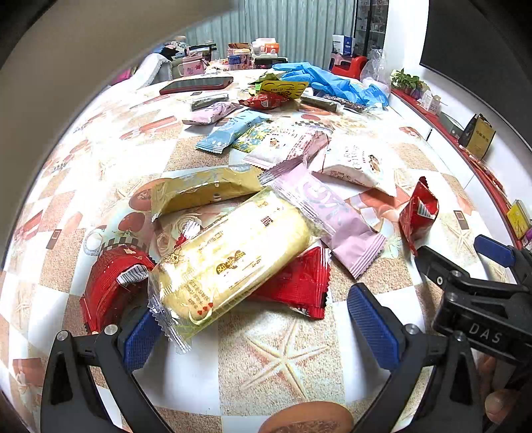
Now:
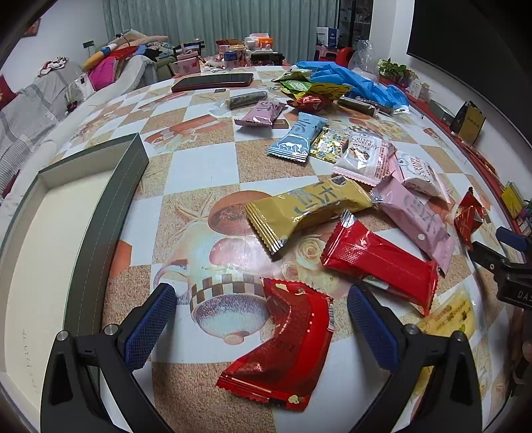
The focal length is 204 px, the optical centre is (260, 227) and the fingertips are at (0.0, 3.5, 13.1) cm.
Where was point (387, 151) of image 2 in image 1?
[310, 139]
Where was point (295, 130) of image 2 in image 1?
[225, 126]
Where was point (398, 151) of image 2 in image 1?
[332, 140]
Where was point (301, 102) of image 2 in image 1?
[250, 100]
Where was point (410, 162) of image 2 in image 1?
[341, 150]
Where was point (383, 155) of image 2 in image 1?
[301, 142]
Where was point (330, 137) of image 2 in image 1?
[259, 130]
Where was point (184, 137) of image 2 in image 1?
[145, 135]
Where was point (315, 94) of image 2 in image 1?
[268, 92]
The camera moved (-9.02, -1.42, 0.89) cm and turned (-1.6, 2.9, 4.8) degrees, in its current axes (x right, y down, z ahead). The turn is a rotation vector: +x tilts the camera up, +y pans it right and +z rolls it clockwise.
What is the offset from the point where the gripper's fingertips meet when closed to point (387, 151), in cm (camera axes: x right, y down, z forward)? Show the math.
Match in image 1: (310, 139)
Lens distortion: too large to triangulate
Estimated depth ≈ 15.3 cm
Right of the camera ≈ 11.7 cm
Down from the camera ≈ -7.0 cm
From the fingertips = (right, down, depth) − fingertips = (11.7, -7.0, 15.3) − (0.0, 3.5, 13.1) = (11.7, -10.5, 2.2) cm
If I closed now, would that point be between the fingertips? no
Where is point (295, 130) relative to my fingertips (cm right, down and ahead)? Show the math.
Match in image 1: (225, 126)
Lens distortion: too large to triangulate
Estimated depth ≈ 18.2 cm
Right of the camera ≈ 3.3 cm
Down from the camera ≈ -9.5 cm
From the fingertips = (right, down, depth) − fingertips = (3.3, -9.5, 18.2) − (0.0, 3.5, 13.1) = (3.3, -13.0, 5.1) cm
If I closed now, would that point be between the fingertips? no
